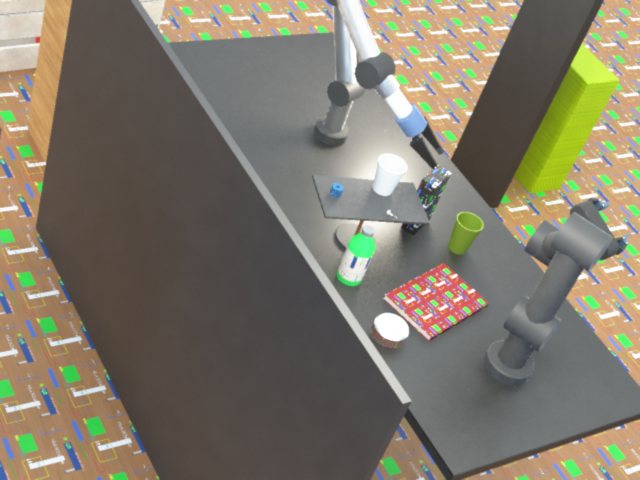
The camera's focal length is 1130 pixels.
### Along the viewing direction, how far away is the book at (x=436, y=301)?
2.79 metres

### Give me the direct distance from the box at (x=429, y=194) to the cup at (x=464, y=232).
0.14 metres

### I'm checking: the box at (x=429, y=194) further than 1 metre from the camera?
yes

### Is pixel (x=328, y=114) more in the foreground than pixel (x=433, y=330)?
no

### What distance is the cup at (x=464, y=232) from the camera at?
2.91 metres

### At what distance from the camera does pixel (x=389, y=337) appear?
2.62 metres

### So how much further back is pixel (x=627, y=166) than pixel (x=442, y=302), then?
2.08 metres

